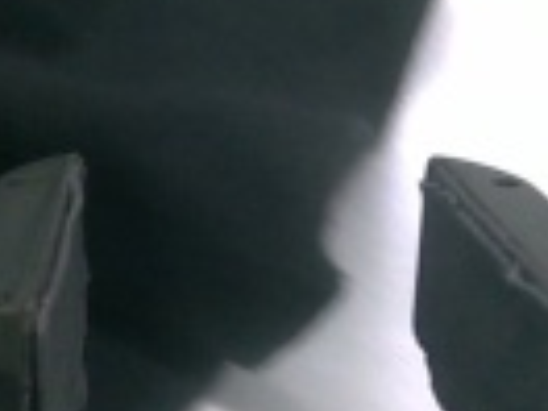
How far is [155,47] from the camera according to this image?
178mm

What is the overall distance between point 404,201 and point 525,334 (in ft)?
0.34

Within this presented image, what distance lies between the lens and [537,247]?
8.4 cm

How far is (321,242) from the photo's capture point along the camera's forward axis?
0.17 meters

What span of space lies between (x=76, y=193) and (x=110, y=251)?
6.6cm

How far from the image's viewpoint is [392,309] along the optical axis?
0.17m

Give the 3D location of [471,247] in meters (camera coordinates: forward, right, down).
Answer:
(0.090, 0.019, 0.004)

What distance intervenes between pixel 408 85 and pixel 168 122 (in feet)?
0.20

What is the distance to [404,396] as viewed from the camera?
0.16 metres

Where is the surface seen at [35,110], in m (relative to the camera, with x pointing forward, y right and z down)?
(0.160, -0.044, -0.017)

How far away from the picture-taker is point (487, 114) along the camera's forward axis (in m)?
0.20

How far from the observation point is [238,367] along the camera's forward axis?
16.0 centimetres

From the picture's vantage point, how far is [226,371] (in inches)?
6.26

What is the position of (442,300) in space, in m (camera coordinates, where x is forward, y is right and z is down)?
(0.097, 0.017, 0.010)

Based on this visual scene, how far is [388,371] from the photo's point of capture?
0.16 metres

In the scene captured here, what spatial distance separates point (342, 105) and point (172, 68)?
35mm
